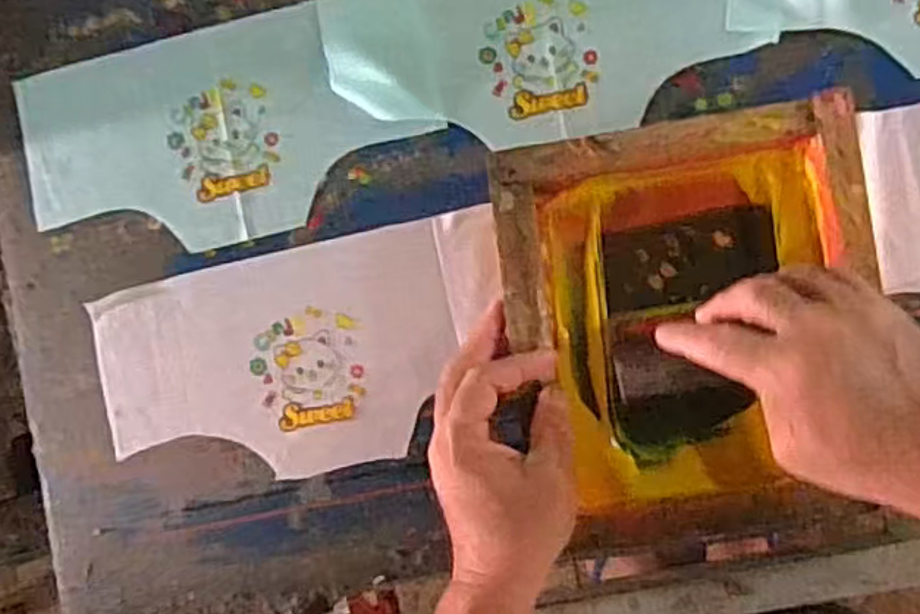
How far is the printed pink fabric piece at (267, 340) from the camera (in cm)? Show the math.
Opposite edges: (100, 382), (502, 291)
Actual size ~ 28.3 cm
Size in pixels = sqrt((502 - 100)**2 + (382 - 291)**2) = 412 px
Focal length ~ 860 px
Distance from the camera = focal length * actual size / size in pixels = 860 * 28.3 / 412 = 59.1 cm
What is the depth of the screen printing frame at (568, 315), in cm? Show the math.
Opposite edges: (666, 124), (728, 529)
Actual size ~ 26.1 cm
Size in pixels = sqrt((728 - 666)**2 + (529 - 124)**2) = 410 px
Distance from the camera = focal length * actual size / size in pixels = 860 * 26.1 / 410 = 54.7 cm
